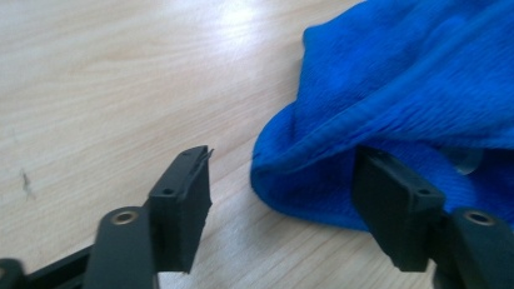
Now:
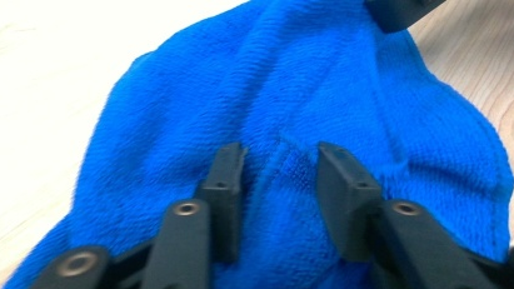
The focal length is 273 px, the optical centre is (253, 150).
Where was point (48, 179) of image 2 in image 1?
[217, 107]
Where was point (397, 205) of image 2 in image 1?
on the gripper
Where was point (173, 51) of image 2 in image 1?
[343, 30]
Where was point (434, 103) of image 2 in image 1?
out of view
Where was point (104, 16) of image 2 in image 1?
out of view
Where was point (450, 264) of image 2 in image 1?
on the gripper
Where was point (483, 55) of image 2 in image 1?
out of view
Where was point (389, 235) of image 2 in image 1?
on the gripper
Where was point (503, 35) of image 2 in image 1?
out of view
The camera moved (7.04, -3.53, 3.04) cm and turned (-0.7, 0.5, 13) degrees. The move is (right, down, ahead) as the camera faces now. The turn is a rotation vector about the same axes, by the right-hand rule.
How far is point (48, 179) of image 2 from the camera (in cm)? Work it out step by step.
In image 1: (217, 107)
Lens distortion: small
Corrected for the turn = (217, 107) rotated by (0.7, -0.5, -13) degrees = (205, 113)
Shift in x = 205 - 48 = 157 px
Pixels from centre = 205 - 253 = -48 px
Depth = (focal length × move right - pixels from centre × move ahead) / shift = (273 × 7.04 - (-48) × 3.04) / 157 = (1921.92 - (-145.92)) / 157 = 2067.84 / 157 = 13.2 cm
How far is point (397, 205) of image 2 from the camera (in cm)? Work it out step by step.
In image 1: it moves with the camera, so can't triangulate
Estimated depth ≈ 6.7 cm
